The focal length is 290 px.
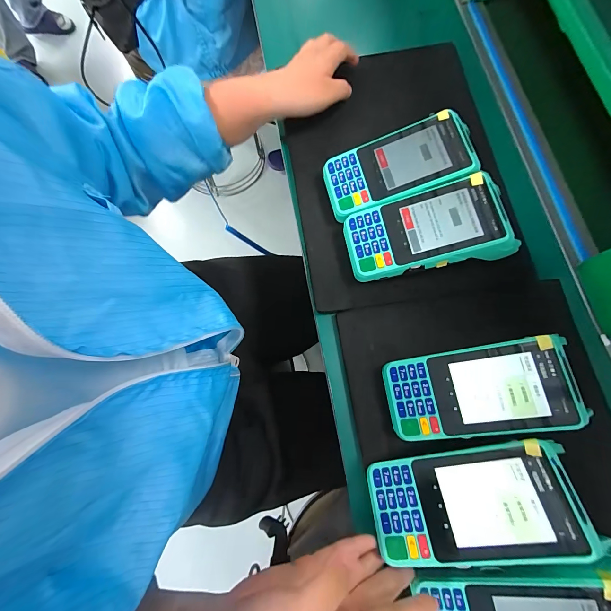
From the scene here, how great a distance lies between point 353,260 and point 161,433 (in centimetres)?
22.6

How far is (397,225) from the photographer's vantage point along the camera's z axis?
0.30 meters

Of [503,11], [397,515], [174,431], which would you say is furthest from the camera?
[503,11]

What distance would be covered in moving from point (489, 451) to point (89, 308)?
0.31m

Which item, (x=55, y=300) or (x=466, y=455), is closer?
(x=55, y=300)

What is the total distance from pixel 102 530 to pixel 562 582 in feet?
1.04

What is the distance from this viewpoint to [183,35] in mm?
617

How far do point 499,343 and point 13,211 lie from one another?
0.35 metres

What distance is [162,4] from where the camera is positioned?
57.6cm

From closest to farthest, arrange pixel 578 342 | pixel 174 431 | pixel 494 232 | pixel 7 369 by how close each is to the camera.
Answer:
1. pixel 7 369
2. pixel 174 431
3. pixel 494 232
4. pixel 578 342

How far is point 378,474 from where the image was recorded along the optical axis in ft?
0.85

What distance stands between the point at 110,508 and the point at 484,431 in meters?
0.28

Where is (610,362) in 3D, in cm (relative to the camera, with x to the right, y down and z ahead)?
(32.4, 6.0, 31.0)

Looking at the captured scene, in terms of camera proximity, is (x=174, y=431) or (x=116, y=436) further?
(x=174, y=431)

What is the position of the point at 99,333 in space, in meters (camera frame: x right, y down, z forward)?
(-0.125, 0.017, 0.178)

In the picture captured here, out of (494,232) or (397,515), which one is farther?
(494,232)

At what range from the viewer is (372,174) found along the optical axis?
320 millimetres

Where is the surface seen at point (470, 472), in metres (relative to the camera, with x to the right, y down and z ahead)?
(0.135, 0.137, 0.239)

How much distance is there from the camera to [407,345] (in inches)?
12.46

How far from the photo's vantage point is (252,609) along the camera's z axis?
0.18 meters

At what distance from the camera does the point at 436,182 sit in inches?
11.62

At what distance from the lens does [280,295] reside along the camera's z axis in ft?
1.80

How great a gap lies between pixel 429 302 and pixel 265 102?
0.946ft
